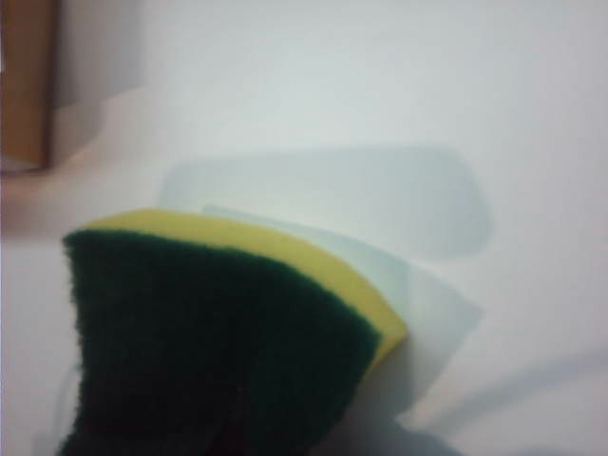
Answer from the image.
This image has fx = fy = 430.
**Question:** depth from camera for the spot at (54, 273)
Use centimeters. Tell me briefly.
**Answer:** Roughly 13.9 cm from the viewpoint.

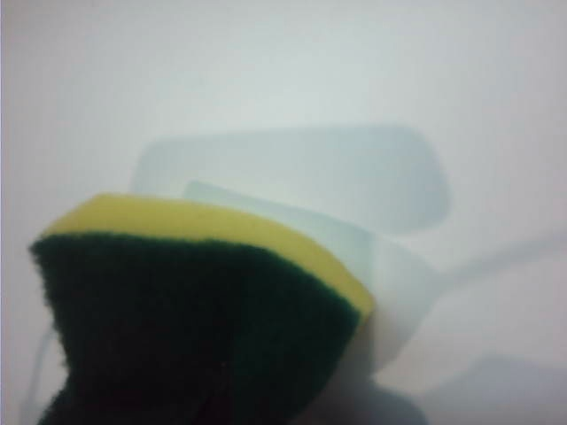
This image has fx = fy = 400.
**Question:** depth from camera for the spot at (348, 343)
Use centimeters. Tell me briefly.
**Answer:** Roughly 8.5 cm from the viewpoint.

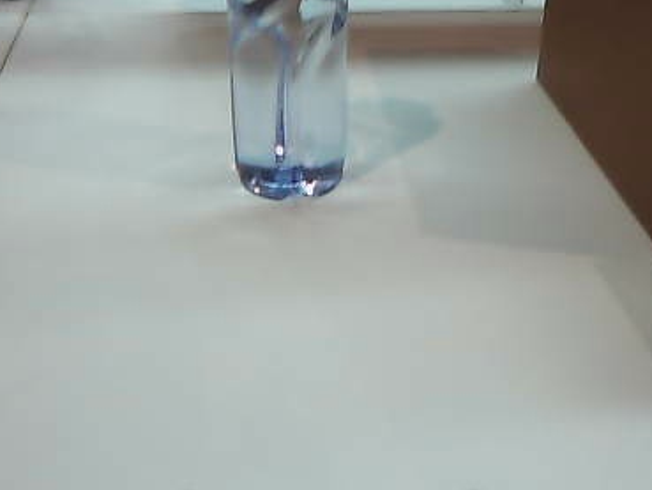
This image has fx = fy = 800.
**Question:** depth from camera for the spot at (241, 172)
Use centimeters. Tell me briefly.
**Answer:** Roughly 46.4 cm from the viewpoint.

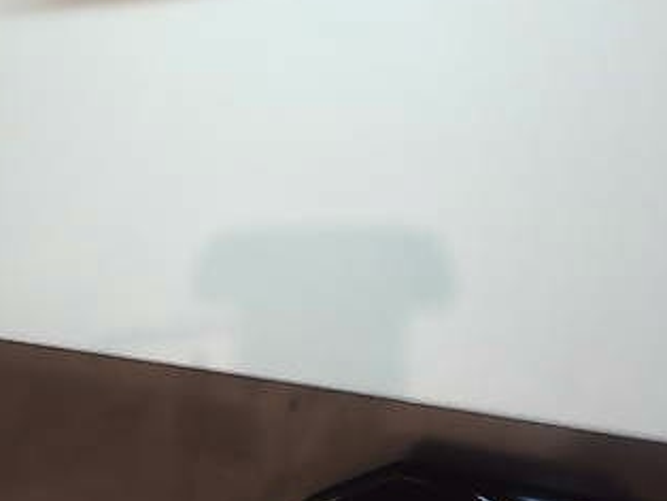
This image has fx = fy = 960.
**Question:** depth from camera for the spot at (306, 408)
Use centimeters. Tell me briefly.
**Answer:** Roughly 119.0 cm from the viewpoint.

